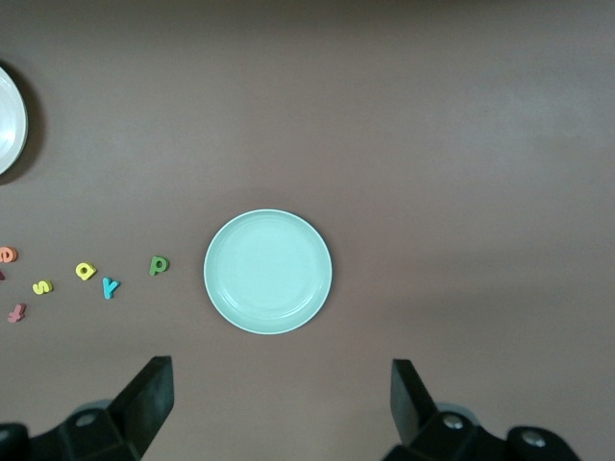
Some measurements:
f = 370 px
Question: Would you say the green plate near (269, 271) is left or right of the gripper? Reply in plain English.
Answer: I'm going with left.

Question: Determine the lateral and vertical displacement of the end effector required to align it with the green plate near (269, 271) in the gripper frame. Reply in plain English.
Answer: Move 2.0 in left and 2.1 in down.

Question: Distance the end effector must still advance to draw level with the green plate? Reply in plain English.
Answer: It's 17.1 in.

